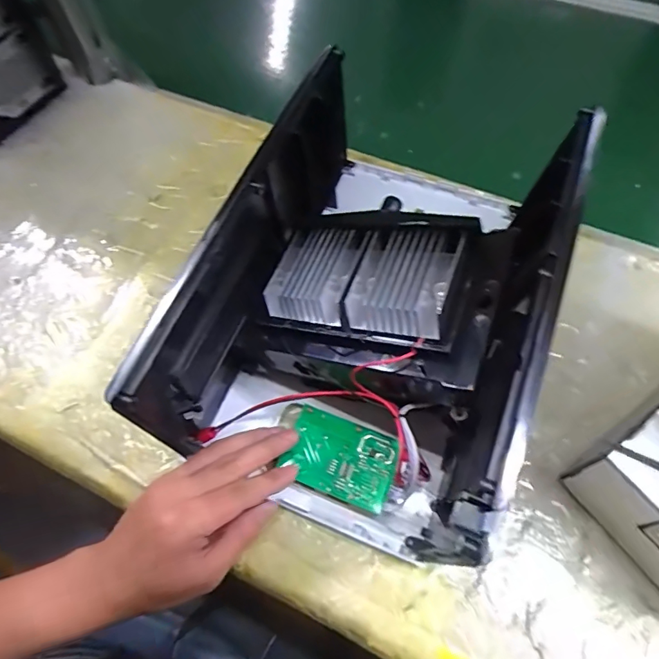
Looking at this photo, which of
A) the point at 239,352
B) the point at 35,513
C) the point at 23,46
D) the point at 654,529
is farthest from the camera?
the point at 35,513

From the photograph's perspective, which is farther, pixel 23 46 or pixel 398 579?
pixel 23 46

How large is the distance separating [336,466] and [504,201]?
308mm

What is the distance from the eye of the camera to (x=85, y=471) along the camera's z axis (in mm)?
372

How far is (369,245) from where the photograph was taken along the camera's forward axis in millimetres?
341

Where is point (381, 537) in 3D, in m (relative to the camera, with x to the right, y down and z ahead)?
(0.037, 0.150, 0.339)

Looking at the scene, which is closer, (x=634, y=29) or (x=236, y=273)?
(x=236, y=273)

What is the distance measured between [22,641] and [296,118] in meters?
0.400

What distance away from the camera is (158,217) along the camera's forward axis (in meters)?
0.486

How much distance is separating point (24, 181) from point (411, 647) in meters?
0.583

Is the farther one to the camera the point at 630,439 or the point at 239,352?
the point at 239,352

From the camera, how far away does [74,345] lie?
16.60 inches

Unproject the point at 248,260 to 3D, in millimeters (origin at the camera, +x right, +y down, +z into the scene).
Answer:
(-62, -53, 362)

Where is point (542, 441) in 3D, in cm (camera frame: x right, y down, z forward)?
(16.9, 8.9, 37.5)

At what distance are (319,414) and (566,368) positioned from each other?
0.215 metres

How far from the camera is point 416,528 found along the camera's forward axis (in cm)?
34.5

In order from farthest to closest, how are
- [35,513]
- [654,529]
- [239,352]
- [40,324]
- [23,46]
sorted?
[35,513]
[23,46]
[40,324]
[239,352]
[654,529]

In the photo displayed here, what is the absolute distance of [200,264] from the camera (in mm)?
294

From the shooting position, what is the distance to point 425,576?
33.8 cm

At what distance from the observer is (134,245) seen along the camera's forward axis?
469mm

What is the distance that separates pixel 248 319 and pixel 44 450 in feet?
0.633

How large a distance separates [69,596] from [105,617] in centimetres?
2.7

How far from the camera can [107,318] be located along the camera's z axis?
0.433 meters
